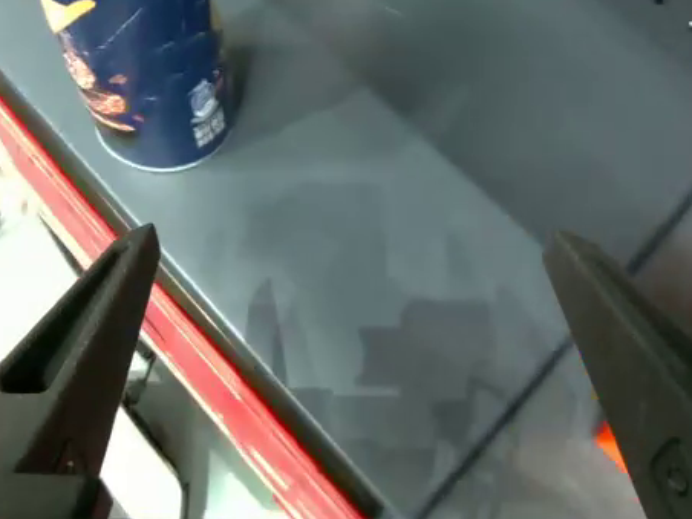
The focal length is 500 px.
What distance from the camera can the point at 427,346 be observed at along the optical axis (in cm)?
22.5

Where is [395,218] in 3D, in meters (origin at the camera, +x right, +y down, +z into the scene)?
(0.023, -0.020, 0.246)

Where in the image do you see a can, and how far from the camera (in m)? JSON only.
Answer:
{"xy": [138, 60], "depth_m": 0.170}

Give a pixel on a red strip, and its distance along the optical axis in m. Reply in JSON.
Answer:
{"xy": [62, 182], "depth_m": 0.225}

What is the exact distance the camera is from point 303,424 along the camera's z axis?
0.677 ft

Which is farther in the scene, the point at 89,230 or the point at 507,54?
the point at 507,54

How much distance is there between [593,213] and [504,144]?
57 millimetres

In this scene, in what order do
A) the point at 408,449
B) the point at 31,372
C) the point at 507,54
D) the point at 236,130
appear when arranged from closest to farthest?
the point at 31,372 < the point at 408,449 < the point at 236,130 < the point at 507,54

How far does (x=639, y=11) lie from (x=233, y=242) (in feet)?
0.910

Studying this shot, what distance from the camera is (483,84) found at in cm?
28.5

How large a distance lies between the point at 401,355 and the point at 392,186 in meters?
0.084

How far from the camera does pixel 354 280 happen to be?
230mm

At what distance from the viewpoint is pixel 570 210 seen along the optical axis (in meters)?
0.263

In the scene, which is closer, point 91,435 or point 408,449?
point 91,435

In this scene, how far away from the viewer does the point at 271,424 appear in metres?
0.207

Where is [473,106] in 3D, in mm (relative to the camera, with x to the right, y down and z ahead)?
(69, -84, 278)

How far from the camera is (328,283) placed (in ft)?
0.748

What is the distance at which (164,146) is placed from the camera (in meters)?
0.217

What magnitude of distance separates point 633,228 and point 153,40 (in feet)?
0.787
